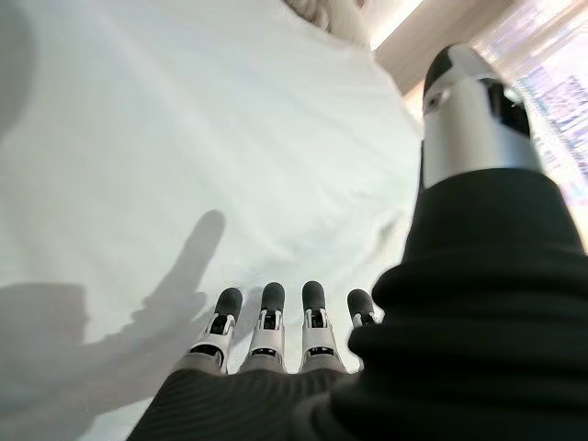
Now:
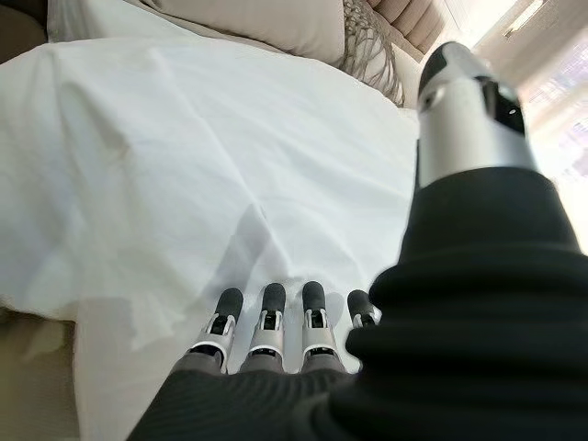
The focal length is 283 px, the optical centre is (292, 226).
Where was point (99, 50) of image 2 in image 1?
out of view
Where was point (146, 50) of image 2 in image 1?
out of view
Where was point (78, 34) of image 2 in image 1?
out of view
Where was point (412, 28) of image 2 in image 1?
out of view
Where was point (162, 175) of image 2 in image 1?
out of view
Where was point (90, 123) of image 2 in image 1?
out of view
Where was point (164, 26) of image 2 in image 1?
out of view
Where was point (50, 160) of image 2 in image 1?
out of view
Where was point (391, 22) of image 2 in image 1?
out of view
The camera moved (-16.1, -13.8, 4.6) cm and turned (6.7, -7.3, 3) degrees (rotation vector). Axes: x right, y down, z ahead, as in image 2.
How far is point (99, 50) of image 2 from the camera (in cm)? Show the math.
In image 1: out of view, so can't triangulate
Depth ≈ 20.5 cm
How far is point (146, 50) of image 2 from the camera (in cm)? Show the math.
In image 1: out of view, so can't triangulate
Depth ≈ 21.7 cm
